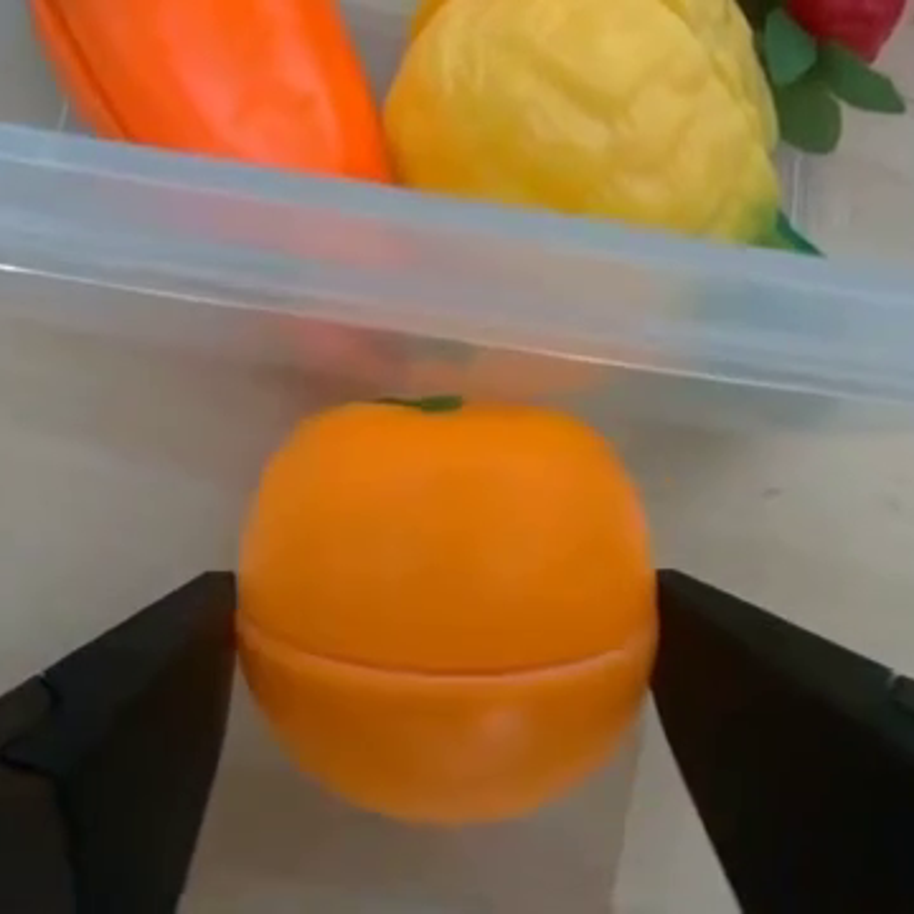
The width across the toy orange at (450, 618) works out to 2 in.
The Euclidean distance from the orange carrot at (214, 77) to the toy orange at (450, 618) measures 3 in.
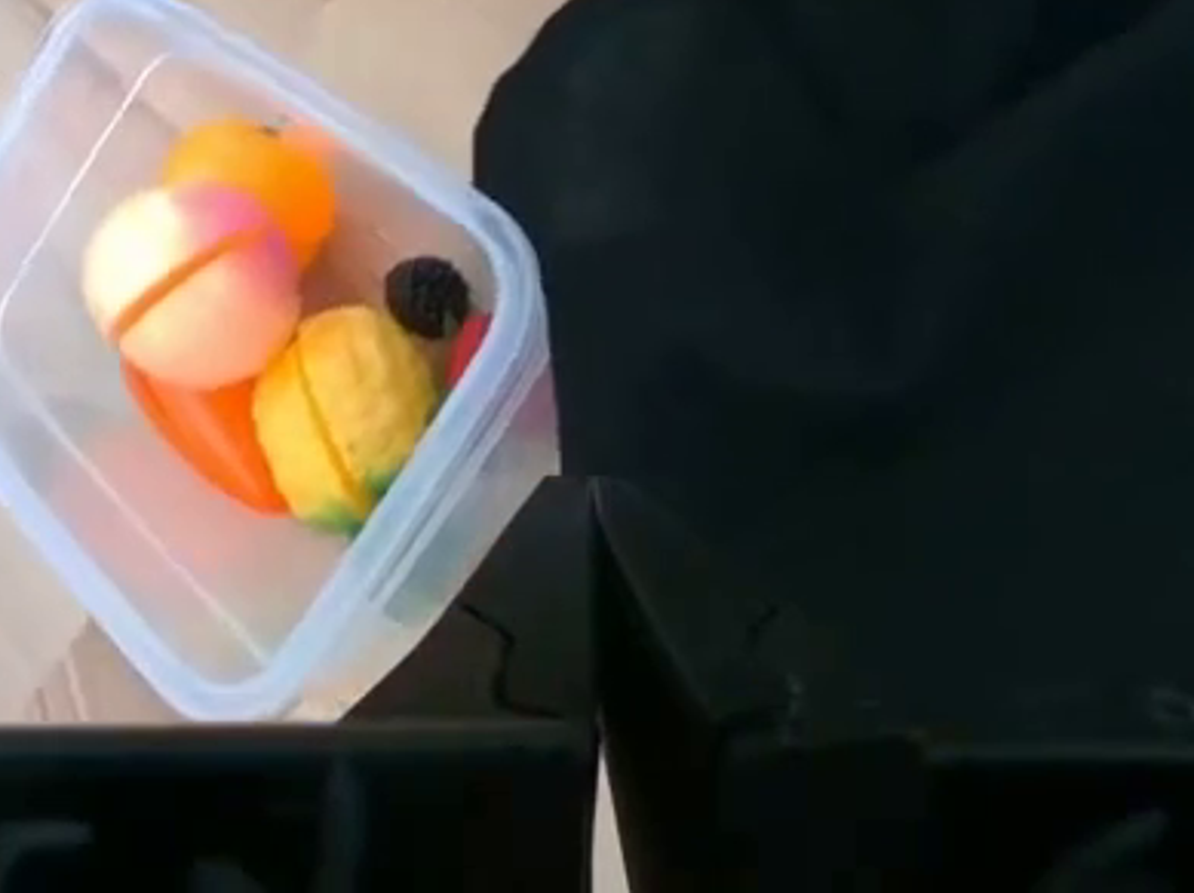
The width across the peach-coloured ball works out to 2 in.
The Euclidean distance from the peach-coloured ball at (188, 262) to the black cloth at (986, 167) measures 7 in.
